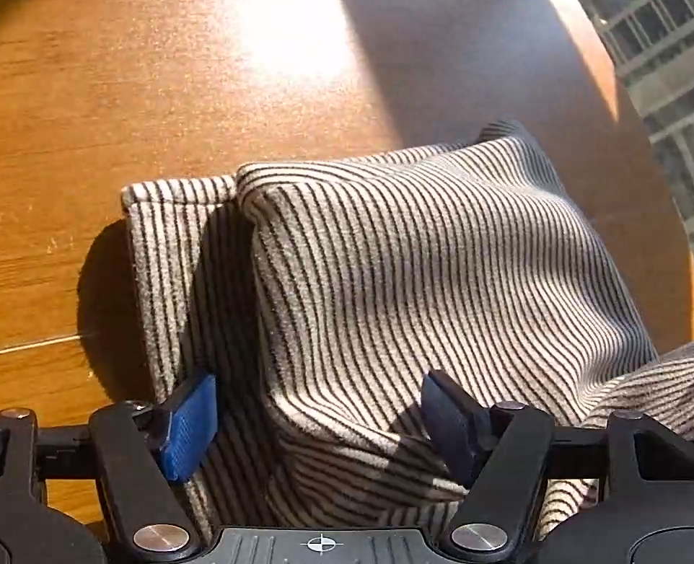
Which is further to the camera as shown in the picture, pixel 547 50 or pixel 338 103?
pixel 547 50

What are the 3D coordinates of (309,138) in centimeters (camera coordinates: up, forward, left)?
(5.5, 20.1, 1.4)

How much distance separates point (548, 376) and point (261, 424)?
0.092 metres

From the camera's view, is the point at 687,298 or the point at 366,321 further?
the point at 687,298

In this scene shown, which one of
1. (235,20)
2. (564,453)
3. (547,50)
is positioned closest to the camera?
(564,453)

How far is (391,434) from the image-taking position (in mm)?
135

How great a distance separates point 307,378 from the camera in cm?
13.7

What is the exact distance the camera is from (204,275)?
146mm

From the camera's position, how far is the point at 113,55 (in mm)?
169

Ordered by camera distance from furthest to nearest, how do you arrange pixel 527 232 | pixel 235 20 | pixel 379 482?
pixel 235 20, pixel 527 232, pixel 379 482

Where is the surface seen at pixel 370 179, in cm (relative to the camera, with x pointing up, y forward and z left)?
(2.9, 15.2, -0.7)

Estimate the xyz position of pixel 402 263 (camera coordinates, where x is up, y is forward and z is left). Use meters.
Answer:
(0.005, 0.149, -0.015)

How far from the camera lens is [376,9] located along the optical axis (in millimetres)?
247

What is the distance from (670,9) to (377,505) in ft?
3.218

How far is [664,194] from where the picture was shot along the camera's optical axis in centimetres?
37.2

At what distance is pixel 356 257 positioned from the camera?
14.3 cm

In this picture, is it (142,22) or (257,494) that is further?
(142,22)

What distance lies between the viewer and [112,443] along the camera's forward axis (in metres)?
0.085

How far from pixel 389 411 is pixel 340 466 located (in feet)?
0.065

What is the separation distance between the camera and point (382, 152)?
0.217 m

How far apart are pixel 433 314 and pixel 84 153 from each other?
0.120m

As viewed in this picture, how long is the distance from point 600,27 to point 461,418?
100.5 cm

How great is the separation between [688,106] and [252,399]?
3.135 feet
